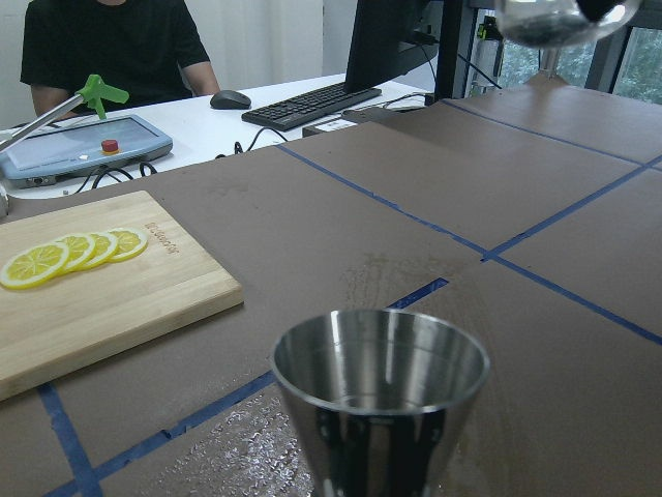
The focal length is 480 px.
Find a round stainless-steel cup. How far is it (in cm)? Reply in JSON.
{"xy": [380, 383], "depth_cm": 13.7}
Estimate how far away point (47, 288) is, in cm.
40.1
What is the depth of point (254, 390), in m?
0.335
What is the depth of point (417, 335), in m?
0.131
